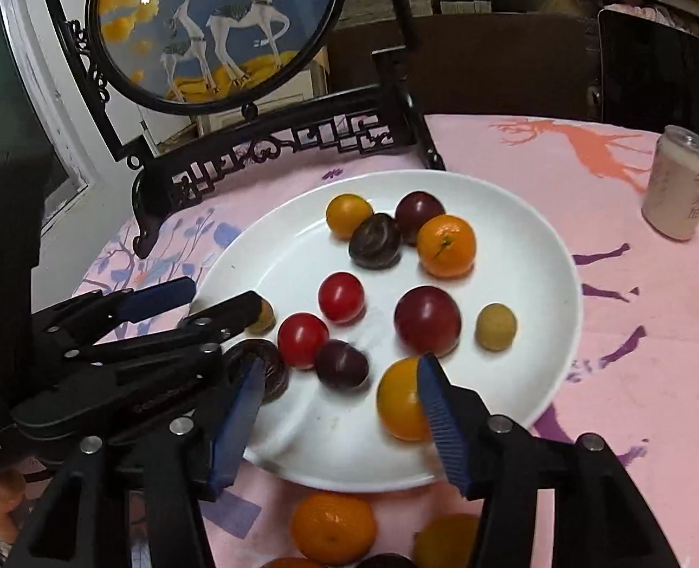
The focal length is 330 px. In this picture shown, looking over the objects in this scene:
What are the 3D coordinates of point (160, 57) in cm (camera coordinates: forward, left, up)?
(26.8, 21.4, 25.7)

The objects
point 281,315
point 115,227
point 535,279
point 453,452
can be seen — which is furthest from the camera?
point 115,227

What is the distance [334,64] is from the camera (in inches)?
37.35

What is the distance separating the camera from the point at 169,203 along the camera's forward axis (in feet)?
1.37

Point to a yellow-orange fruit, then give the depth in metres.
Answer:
(442,548), 0.097 metres

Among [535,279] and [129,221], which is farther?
[129,221]

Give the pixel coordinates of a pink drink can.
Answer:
[678, 191]

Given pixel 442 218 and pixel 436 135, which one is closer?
pixel 442 218

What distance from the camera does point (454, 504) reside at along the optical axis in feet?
0.43

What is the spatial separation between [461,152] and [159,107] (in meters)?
0.36

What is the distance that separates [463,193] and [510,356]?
142 mm

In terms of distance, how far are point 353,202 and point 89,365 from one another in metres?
0.22

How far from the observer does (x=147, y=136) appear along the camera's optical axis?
1093 millimetres

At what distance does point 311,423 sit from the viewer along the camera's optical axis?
0.17 m

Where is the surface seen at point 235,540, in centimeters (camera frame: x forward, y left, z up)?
(13.5, 6.1, -14.1)

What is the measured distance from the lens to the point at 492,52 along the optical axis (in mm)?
726

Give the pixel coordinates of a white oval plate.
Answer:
[526,247]

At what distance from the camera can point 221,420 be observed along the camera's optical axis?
81mm

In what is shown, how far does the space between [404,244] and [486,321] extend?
105 millimetres

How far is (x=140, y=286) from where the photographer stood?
0.33 meters
